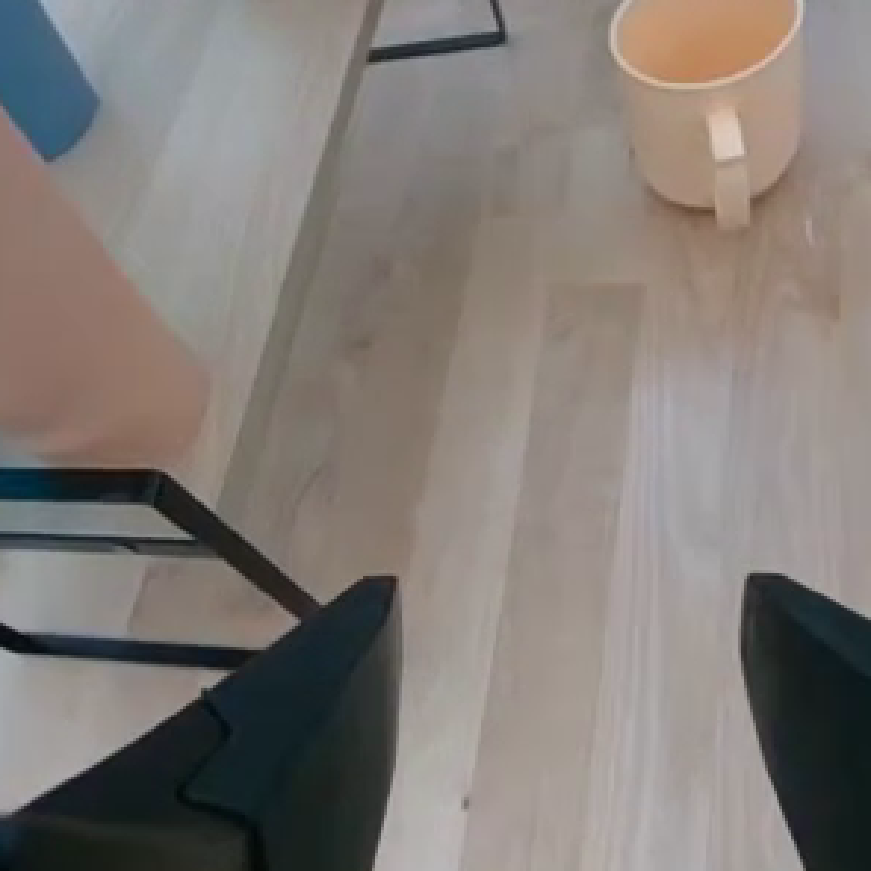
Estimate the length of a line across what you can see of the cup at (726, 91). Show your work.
Physical size ≈ 8.2 cm
Edges: (625, 89), (802, 94)
Size in the image = √((802 - 625)² + (94 - 89)²) = 177 px
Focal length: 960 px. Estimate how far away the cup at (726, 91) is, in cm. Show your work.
Depth = focal length × physical size / size in the image = 960 × 8.2 / 177 = 44.5 cm
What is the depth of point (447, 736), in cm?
39.7
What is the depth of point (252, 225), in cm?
35.9
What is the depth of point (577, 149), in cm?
54.0
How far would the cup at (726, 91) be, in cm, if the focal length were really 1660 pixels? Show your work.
Depth = focal length × physical size / size in the image = 1660 × 8.2 / 177 = 76.9 cm
